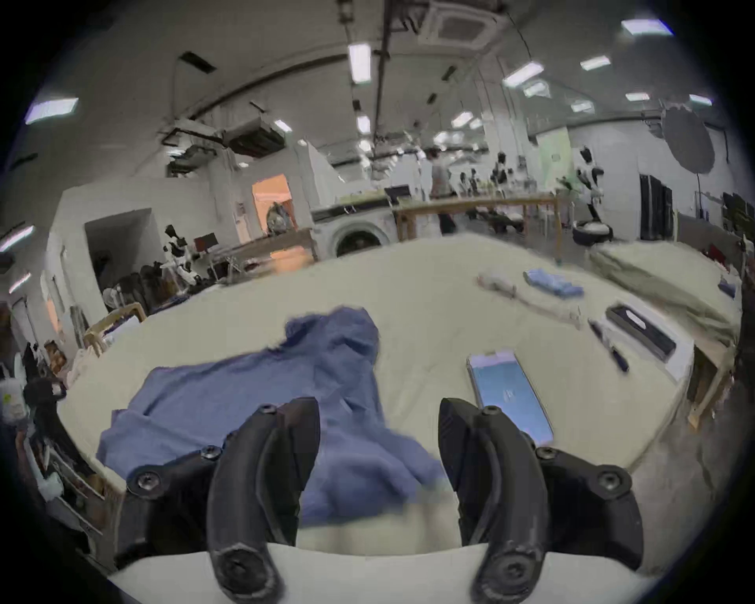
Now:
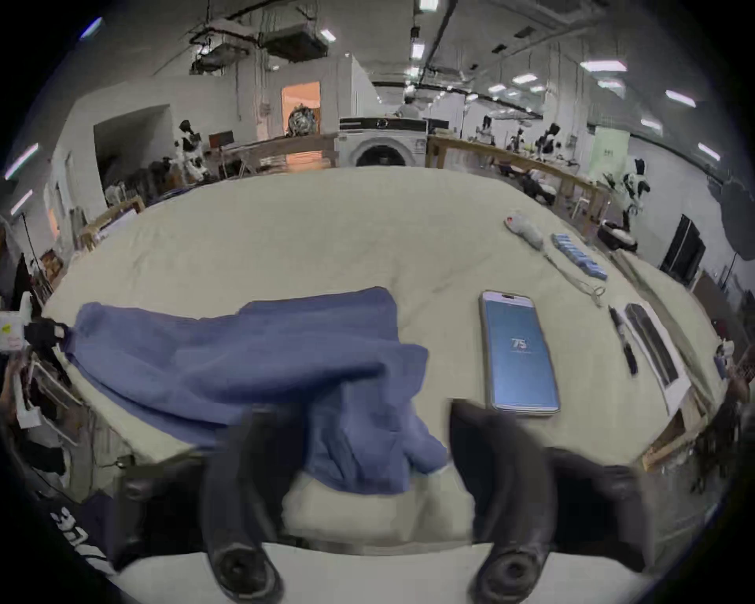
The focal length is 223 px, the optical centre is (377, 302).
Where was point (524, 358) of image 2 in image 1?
[514, 406]
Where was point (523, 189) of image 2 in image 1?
[492, 228]
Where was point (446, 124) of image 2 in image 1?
[407, 188]
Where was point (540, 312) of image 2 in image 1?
[522, 358]
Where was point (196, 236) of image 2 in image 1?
[207, 351]
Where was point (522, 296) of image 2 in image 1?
[503, 349]
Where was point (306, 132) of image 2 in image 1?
[284, 230]
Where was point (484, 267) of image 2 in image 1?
[467, 334]
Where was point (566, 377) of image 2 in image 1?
[556, 405]
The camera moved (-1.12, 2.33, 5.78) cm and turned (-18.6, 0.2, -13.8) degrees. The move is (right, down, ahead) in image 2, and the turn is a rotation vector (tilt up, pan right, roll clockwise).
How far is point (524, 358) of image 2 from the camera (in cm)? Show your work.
Match in image 1: (514, 406)
Lens distortion: too large to triangulate
Depth ≈ 18.1 cm
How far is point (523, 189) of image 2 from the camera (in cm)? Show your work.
Match in image 1: (492, 228)
Lens distortion: too large to triangulate
Depth ≈ 317.5 cm
